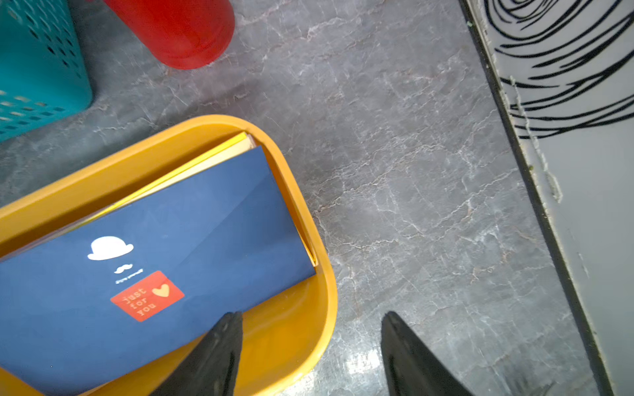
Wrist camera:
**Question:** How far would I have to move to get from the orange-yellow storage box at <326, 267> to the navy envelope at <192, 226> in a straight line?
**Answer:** Close to 90 mm.

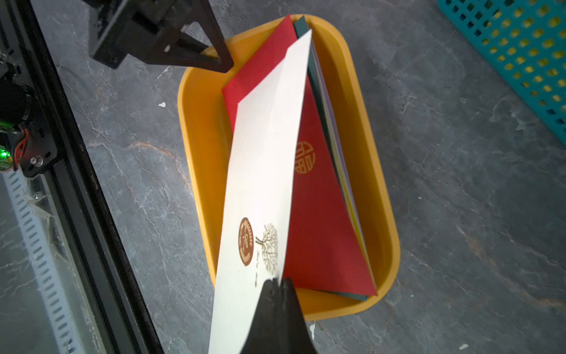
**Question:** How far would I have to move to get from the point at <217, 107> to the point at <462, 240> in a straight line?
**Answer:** Close to 297 mm.

